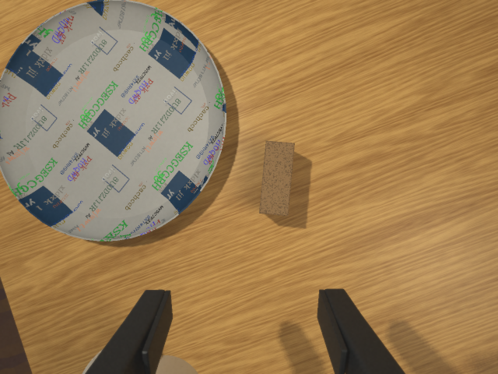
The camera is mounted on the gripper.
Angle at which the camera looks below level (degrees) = 85 degrees
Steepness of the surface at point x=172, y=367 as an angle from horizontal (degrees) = 90 degrees
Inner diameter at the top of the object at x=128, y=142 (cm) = 20.5 centimeters
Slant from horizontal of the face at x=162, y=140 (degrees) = 0 degrees
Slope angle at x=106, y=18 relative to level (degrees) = 38 degrees
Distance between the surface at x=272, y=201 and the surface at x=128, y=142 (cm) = 14.2 centimeters
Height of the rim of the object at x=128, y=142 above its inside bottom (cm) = 1.6 centimeters
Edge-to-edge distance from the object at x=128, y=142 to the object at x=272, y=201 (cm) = 3.5 centimeters
